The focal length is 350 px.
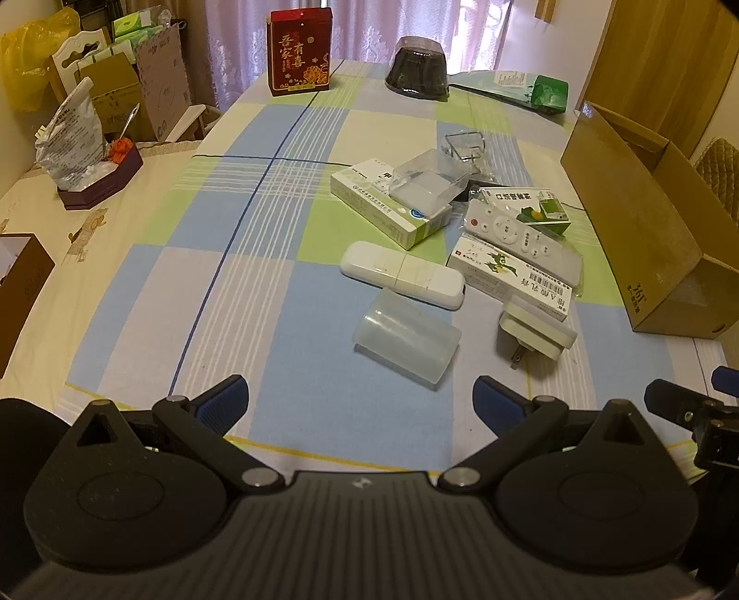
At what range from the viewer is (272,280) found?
0.999ft

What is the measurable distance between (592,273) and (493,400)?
331 mm

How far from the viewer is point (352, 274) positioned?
0.307 metres

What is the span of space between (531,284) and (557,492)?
0.897ft

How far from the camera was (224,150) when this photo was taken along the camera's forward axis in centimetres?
42.7

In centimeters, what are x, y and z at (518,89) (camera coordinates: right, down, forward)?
(33.4, -43.7, 58.4)

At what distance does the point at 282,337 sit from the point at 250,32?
1625 millimetres

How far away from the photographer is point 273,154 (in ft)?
1.390

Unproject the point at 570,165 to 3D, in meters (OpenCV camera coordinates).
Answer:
(0.335, -0.207, 0.454)

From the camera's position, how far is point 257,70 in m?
1.365

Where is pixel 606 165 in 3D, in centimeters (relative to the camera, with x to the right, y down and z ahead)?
(32.7, -17.4, 35.2)

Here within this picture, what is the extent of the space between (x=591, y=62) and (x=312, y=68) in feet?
2.260

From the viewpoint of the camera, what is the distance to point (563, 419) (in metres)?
0.080

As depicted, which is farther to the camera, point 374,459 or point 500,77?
point 500,77

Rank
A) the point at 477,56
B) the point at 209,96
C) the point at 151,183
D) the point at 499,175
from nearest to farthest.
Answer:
1. the point at 499,175
2. the point at 151,183
3. the point at 477,56
4. the point at 209,96

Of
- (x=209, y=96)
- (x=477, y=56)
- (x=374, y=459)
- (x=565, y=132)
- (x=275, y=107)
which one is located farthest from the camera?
(x=209, y=96)

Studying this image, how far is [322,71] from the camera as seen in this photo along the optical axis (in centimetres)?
51.8

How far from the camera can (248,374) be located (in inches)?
9.87

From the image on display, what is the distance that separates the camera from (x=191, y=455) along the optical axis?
6.8 centimetres

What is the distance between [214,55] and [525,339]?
71.00 inches

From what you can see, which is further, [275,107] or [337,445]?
[275,107]

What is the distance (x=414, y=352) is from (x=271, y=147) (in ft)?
1.150
